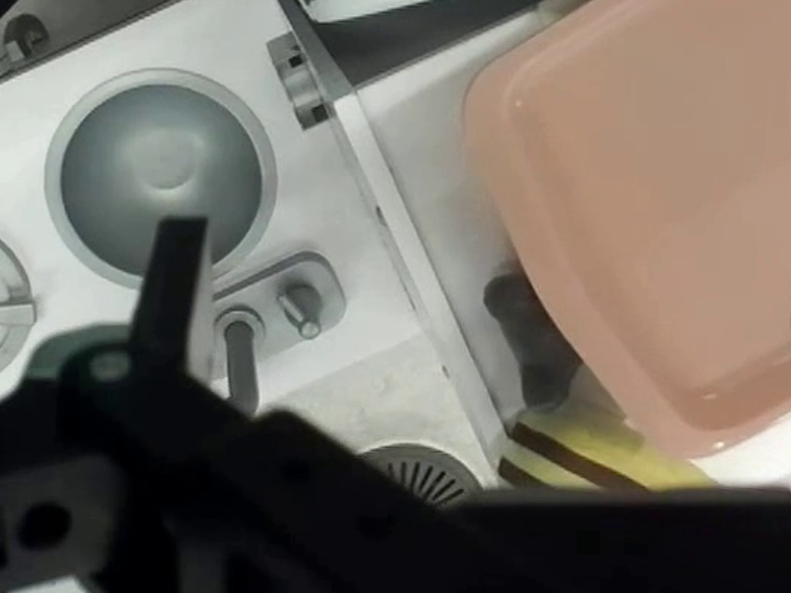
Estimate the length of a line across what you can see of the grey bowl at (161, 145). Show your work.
Actual span ≈ 15.9 cm
Opposite edges: (47, 189), (271, 159)
Apparent span = √((271 - 47)² + (189 - 159)²) = 226 px
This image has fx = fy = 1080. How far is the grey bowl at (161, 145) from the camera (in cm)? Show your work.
Distance from the camera = focal length × actual span / apparent span = 1080 × 15.9 / 226 = 76.0 cm
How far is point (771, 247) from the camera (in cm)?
33.4
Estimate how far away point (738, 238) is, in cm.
33.3
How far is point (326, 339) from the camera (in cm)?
79.3
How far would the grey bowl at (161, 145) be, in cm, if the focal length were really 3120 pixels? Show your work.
Distance from the camera = focal length × actual span / apparent span = 3120 × 15.9 / 226 = 219.5 cm
